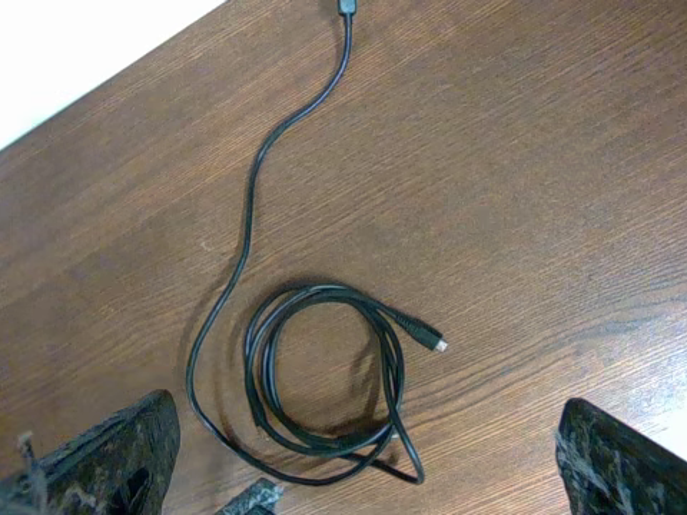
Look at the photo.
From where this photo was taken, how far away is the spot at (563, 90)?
The photo places the spot at (563, 90) at a depth of 35.7cm.

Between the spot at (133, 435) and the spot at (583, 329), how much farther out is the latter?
The additional distance from the camera to the spot at (583, 329), beyond the spot at (133, 435), is 26.4cm.

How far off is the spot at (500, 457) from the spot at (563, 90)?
The distance separating the spot at (563, 90) and the spot at (500, 457) is roughly 29.2cm.

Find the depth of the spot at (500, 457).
Seen from the camera, the spot at (500, 457) lies at a depth of 35.3cm.

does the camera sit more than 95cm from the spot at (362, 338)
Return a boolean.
false

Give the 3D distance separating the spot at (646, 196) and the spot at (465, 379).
As the crow flies, the spot at (646, 196) to the spot at (465, 379) is 19.7cm.

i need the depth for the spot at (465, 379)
The estimated depth of the spot at (465, 379) from the camera is 36.3cm.

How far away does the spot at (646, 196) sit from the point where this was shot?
The spot at (646, 196) appears at a camera distance of 33.7cm.

